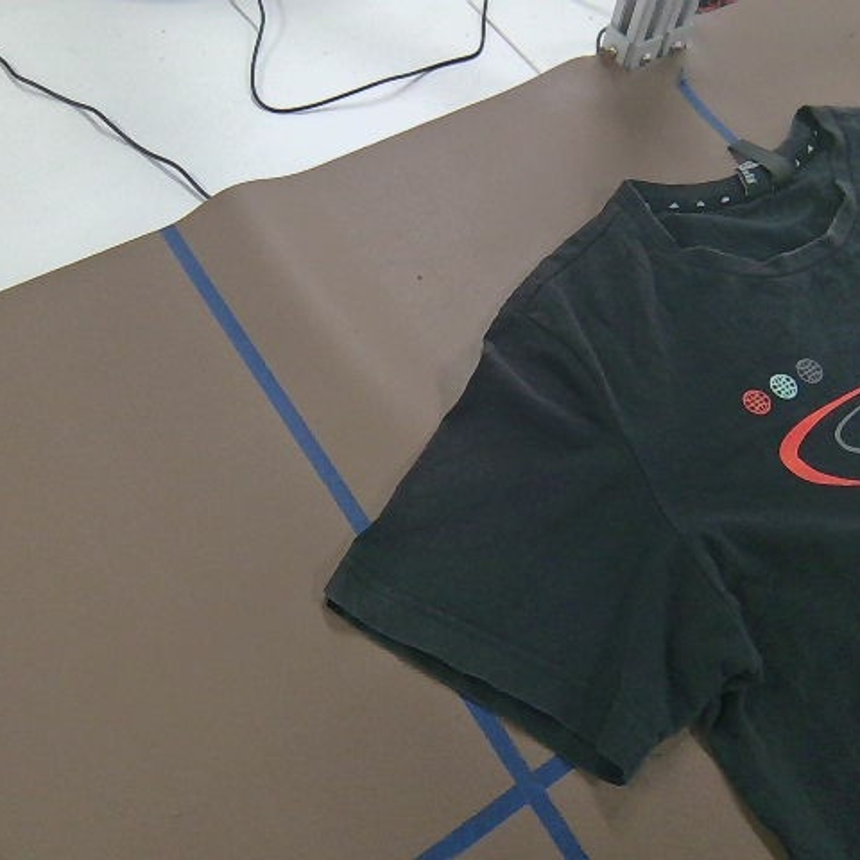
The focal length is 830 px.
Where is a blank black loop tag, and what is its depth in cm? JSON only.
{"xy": [744, 151], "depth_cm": 61.9}
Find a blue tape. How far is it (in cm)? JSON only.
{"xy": [178, 246], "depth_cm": 53.2}
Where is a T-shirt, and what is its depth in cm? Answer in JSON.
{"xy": [708, 500], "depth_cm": 47.8}
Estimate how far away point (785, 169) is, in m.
0.608
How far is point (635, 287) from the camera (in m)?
0.545
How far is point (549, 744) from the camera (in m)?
0.410
